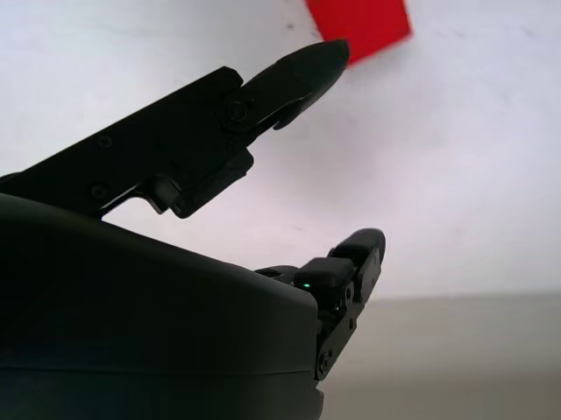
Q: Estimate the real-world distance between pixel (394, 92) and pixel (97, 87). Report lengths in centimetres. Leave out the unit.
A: 24.2
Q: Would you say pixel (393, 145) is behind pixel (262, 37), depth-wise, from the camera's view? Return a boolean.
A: true
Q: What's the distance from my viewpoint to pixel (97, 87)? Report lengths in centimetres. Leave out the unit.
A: 27.3
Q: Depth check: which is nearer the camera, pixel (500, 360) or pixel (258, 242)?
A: pixel (258, 242)
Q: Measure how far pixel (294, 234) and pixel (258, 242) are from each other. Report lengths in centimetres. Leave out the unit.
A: 5.1
